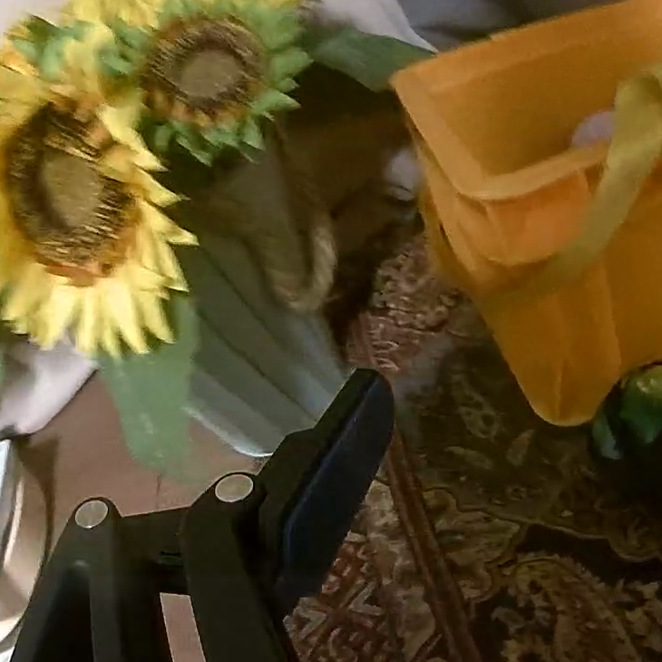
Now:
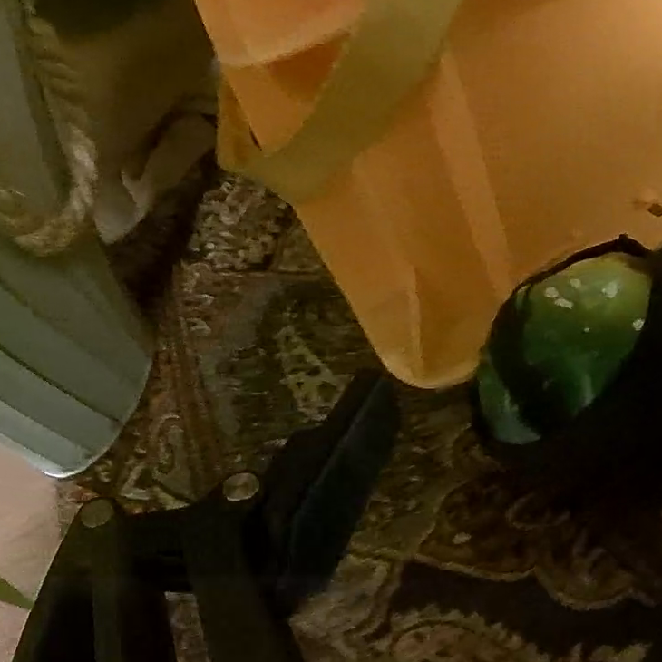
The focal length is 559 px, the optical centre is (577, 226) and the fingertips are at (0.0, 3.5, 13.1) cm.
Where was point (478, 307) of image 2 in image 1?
[597, 384]
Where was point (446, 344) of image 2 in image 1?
[575, 402]
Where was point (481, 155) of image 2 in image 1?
[610, 304]
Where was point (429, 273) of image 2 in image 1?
[570, 362]
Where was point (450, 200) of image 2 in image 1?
[589, 326]
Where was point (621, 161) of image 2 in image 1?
out of view
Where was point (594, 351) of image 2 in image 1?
[655, 417]
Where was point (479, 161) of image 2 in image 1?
[608, 307]
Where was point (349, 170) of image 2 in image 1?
[533, 305]
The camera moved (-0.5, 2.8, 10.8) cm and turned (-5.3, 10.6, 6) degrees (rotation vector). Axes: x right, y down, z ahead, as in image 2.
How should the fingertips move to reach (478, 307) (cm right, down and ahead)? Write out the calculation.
Same point in image 1: (597, 384)
Lens distortion: too large to triangulate
Estimated depth ~ 15.7 cm
Right of the camera = (x - centre x) * depth / focal length = (478 - 577) * 15.7 / 559 = -2.8 cm
Down from the camera = (y - centre y) * depth / focal length = (307 - 226) * 15.7 / 559 = 2.3 cm
From the fingertips = (right, down, depth) - fingertips = (-2.8, 2.3, 15.7) - (0.0, 3.5, 13.1) = (-2.8, -1.2, 2.6) cm
Between the fingers? no
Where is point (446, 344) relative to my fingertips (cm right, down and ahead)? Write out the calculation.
Same point in image 1: (575, 402)
Lens distortion: too large to triangulate
Estimated depth ~ 15.7 cm
Right of the camera = (x - centre x) * depth / focal length = (446 - 577) * 15.7 / 559 = -3.7 cm
Down from the camera = (y - centre y) * depth / focal length = (344 - 226) * 15.7 / 559 = 3.3 cm
From the fingertips = (right, down, depth) - fingertips = (-3.7, 3.3, 15.7) - (0.0, 3.5, 13.1) = (-3.7, -0.2, 2.6) cm
Between the fingers? no
